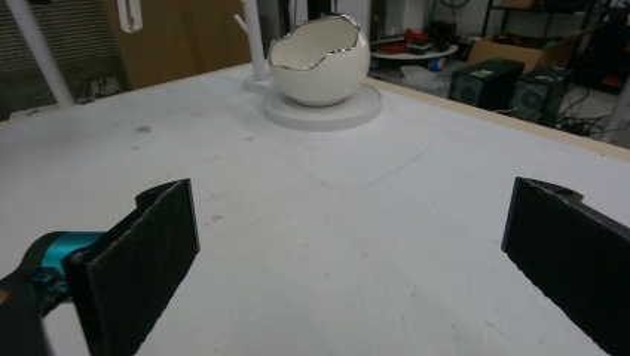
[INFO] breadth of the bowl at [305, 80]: 4.9 in
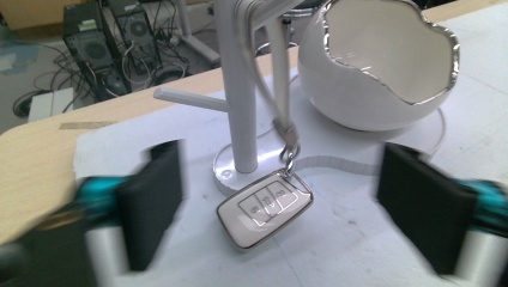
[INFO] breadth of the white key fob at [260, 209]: 1.6 in
